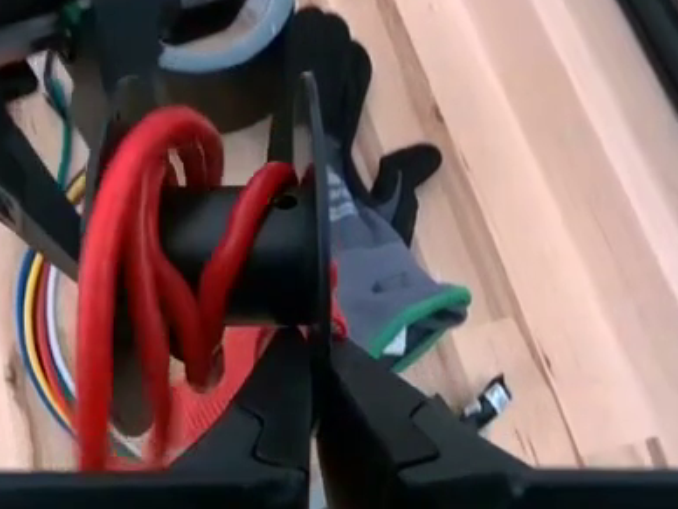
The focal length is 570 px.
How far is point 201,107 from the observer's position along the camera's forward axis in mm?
330

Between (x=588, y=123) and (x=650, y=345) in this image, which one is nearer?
(x=650, y=345)

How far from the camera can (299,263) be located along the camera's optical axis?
10.6cm

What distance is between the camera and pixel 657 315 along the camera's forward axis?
1.174 feet

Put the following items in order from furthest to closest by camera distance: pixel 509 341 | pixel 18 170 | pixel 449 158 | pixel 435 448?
1. pixel 449 158
2. pixel 509 341
3. pixel 18 170
4. pixel 435 448

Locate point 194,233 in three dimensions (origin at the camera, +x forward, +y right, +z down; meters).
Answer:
(0.105, -0.027, -0.004)

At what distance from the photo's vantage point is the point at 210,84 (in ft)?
1.011

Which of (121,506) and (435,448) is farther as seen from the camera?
(435,448)

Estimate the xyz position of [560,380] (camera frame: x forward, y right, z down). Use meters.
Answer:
(0.343, 0.123, 0.072)

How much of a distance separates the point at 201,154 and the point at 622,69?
37.1 centimetres

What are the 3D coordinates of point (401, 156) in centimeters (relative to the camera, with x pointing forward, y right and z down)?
(35.6, 3.6, -6.0)

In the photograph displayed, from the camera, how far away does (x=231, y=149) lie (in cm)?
36.3

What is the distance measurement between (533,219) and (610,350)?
0.285ft

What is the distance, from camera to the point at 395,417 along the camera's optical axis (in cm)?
7.1

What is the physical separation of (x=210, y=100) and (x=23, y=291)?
6.41 inches

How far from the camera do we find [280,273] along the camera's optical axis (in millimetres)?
106

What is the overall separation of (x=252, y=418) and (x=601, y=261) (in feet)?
1.114

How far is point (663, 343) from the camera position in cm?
35.3

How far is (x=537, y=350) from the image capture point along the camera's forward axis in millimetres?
346

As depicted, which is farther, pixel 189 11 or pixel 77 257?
pixel 189 11

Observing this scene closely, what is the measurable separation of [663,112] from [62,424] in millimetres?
418

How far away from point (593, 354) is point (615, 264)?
57 mm

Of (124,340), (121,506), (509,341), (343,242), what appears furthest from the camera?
(509,341)
